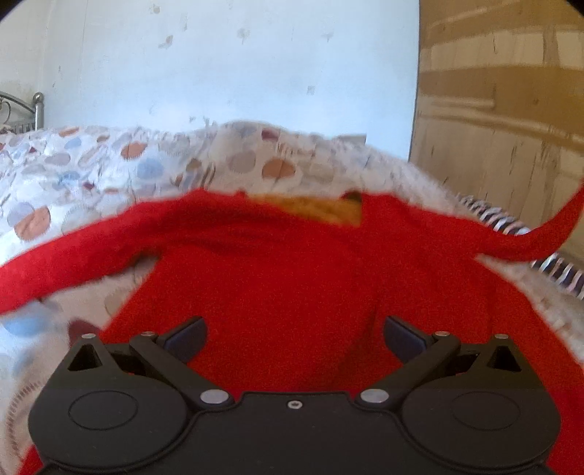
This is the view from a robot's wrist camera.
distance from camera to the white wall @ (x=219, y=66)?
44.1in.

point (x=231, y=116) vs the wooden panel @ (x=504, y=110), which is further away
Point (x=231, y=116).

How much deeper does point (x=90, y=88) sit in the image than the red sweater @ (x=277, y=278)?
31.1in.

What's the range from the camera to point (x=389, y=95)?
50.3in.

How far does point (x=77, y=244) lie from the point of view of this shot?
9.1in.

